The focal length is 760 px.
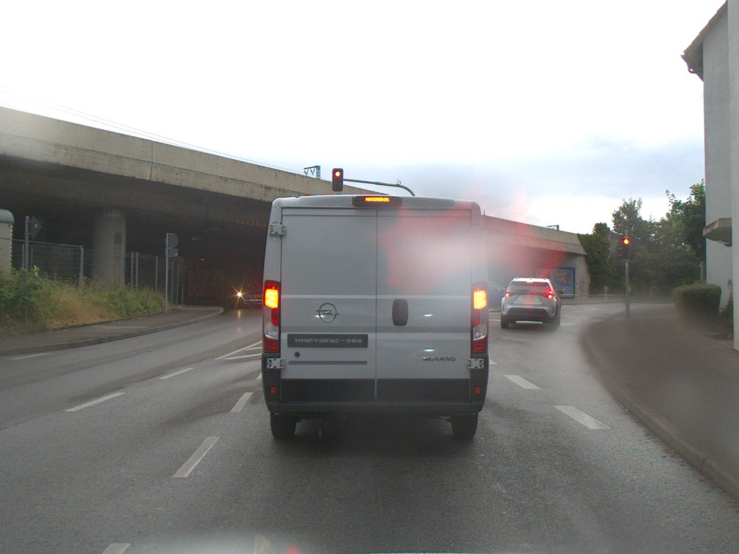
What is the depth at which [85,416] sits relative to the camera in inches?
350

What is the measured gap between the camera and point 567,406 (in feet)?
30.6

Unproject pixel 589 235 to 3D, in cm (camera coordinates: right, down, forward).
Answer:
(2104, -377, 7212)

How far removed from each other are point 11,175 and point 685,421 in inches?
1242

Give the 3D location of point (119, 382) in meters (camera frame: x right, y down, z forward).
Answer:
(-3.76, 1.52, 11.63)

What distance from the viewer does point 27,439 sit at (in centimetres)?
742

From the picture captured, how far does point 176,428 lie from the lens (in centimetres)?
801

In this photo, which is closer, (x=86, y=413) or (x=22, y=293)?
(x=86, y=413)

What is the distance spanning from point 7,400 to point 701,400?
28.6 feet

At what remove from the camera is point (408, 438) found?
6.59 metres

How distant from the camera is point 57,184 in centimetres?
3435

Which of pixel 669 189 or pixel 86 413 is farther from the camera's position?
pixel 669 189

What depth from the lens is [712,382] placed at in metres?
10.3

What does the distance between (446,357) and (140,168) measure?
3048 centimetres

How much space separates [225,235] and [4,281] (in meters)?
29.6

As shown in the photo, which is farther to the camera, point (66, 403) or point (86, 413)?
point (66, 403)

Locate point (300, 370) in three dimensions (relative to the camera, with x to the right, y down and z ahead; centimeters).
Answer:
(-60, 77, 665)

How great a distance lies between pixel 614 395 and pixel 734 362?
350 centimetres

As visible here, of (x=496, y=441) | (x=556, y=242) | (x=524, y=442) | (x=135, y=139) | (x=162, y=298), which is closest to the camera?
(x=496, y=441)

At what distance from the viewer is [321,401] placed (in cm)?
659

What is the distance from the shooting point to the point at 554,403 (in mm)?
9593

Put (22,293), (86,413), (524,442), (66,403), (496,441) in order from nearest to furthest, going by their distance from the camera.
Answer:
(496,441) → (524,442) → (86,413) → (66,403) → (22,293)

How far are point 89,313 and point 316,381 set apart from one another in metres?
19.3
